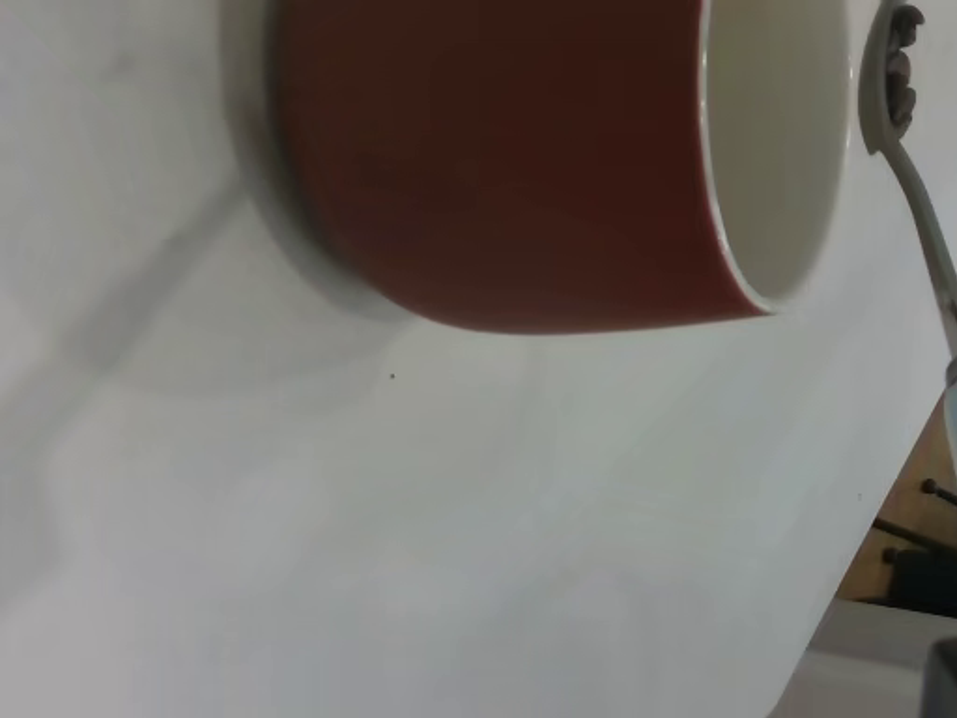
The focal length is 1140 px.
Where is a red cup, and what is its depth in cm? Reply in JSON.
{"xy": [526, 167], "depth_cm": 19.1}
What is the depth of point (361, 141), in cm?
20.4
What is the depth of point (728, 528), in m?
0.47
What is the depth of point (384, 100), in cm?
19.9
